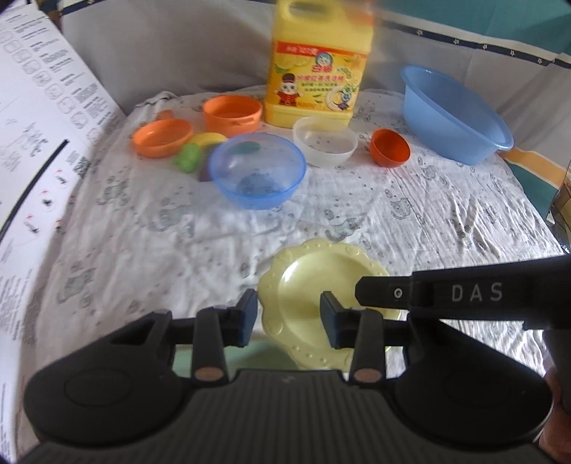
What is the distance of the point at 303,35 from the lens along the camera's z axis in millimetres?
303

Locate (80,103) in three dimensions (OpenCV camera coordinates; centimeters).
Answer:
(-39.6, -24.6, 36.5)

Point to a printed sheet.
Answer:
(34, 143)

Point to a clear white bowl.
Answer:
(325, 145)

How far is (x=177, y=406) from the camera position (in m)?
0.047

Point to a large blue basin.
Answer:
[454,114]

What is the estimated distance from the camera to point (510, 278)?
0.062 metres

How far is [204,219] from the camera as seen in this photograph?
0.287m

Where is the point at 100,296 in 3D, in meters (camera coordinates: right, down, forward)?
(-0.181, 0.064, 0.214)

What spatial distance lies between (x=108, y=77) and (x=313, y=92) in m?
0.463

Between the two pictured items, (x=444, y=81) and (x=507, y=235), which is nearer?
(x=507, y=235)

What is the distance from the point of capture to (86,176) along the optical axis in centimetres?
32.9

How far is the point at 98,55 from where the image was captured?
38.8 cm

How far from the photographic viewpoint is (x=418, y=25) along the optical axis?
0.390 m

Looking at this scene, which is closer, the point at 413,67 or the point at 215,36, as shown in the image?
the point at 215,36

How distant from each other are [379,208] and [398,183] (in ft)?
0.238

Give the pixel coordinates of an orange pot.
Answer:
(232, 115)

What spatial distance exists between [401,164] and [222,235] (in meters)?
0.272

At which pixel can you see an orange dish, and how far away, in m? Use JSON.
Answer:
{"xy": [161, 137], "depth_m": 0.369}

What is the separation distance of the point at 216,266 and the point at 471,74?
69.8 centimetres

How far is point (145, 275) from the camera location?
237mm

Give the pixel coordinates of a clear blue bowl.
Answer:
(258, 172)
